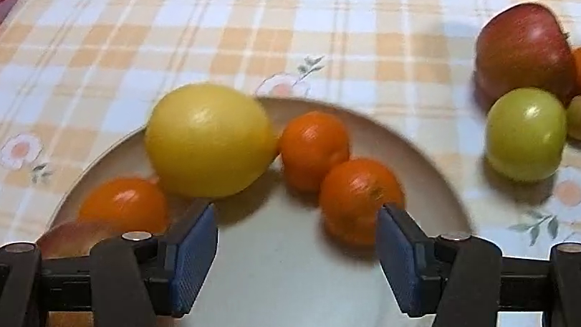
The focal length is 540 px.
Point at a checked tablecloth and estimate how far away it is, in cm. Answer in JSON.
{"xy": [378, 3], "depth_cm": 38.8}
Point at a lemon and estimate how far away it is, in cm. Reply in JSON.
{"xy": [210, 150], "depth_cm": 23.6}
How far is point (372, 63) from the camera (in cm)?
33.9
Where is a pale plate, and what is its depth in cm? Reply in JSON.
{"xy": [299, 290], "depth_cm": 22.7}
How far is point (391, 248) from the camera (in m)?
0.124
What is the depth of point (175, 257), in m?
0.103
